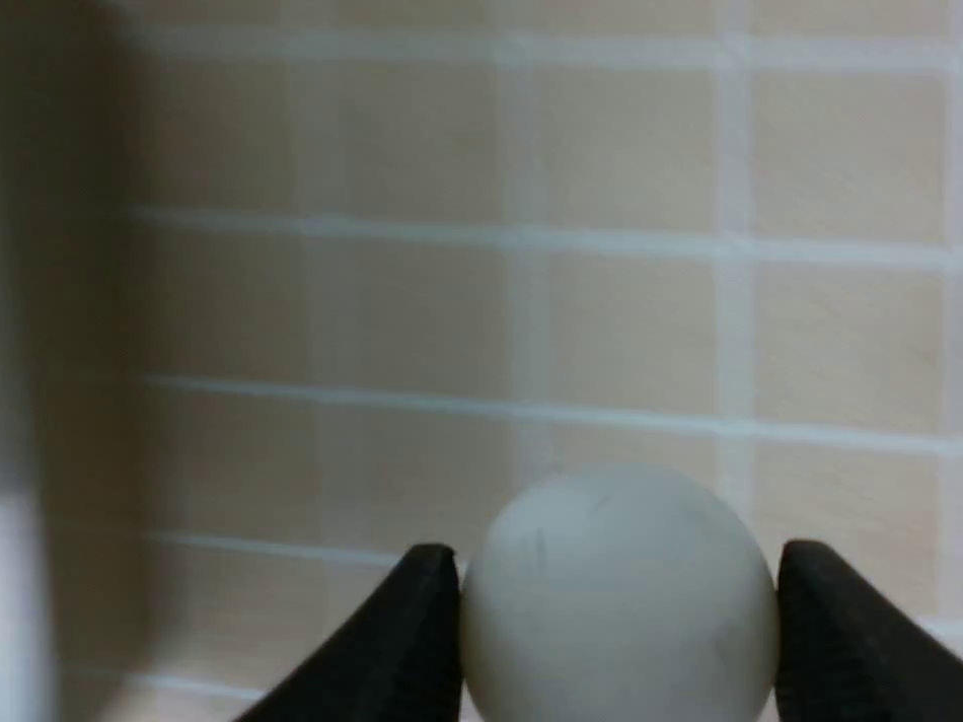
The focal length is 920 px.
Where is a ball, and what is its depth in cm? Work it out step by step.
Location: (617, 586)
Edges: (463, 593), (773, 593)
Size in the image = 773 - 463 = 310 px
Real size ≈ 3.7 cm
Depth = focal length · real size / size in the image = 920 · 3.7 / 310 = 11.0 cm
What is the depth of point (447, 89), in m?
0.208
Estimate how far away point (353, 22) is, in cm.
20.9
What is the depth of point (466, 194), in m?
0.211
